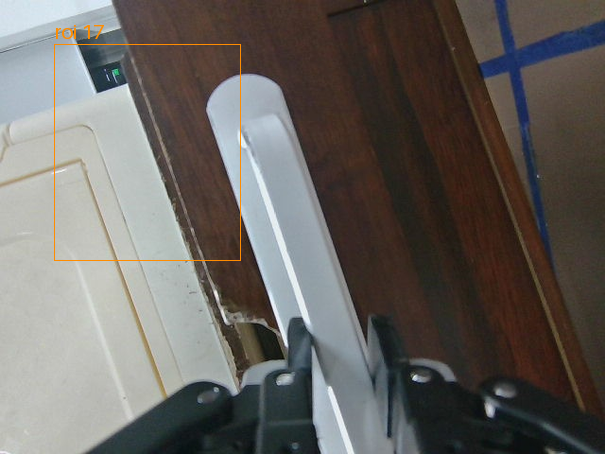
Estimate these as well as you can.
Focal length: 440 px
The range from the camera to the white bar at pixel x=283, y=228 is 14 cm.
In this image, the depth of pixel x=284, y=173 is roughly 15 cm.
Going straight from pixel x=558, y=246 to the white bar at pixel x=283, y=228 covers 20 cm.
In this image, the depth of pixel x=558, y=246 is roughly 27 cm.
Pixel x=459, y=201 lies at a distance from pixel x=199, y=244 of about 16 cm.
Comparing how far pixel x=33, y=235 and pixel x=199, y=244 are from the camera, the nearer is pixel x=199, y=244.
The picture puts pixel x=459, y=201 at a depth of 27 cm.
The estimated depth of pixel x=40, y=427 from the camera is 25 cm.
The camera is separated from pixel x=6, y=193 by 25 cm.
